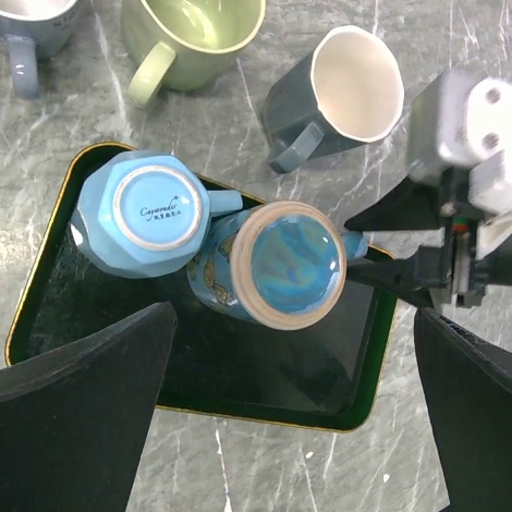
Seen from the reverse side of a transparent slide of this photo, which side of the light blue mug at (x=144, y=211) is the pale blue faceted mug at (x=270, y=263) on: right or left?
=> left
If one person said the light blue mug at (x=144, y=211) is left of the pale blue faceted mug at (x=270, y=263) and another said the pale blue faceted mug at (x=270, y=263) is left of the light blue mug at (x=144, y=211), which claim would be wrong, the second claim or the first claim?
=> the second claim
